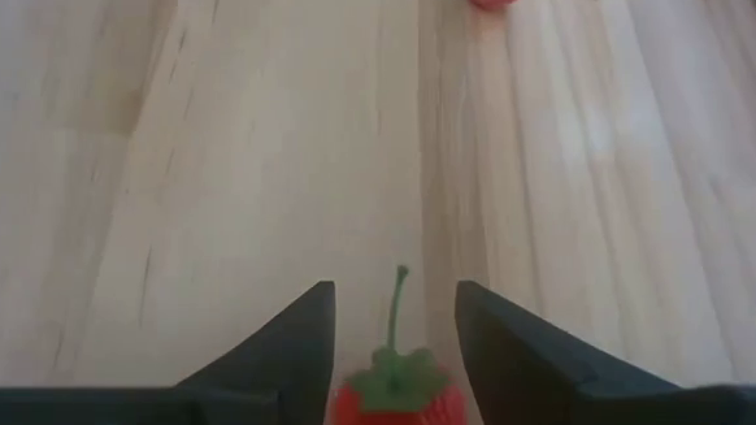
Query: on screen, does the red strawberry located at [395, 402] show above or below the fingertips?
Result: Below.
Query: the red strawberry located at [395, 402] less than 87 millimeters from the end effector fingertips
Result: Yep.
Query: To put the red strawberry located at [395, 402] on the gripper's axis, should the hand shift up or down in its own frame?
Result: Down.
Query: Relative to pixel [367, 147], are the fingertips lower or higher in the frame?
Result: Lower.
